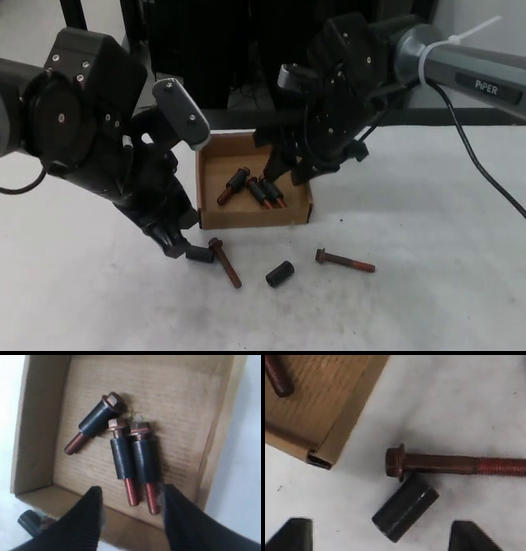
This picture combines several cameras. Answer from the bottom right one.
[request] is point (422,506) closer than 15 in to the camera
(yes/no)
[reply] yes
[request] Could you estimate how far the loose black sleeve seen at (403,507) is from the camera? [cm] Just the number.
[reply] 22.2
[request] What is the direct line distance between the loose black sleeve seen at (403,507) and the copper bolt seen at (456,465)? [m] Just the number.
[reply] 0.035
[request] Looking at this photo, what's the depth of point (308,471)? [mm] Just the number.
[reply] 248
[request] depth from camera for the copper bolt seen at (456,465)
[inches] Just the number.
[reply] 9.0
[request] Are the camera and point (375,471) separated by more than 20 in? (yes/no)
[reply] no
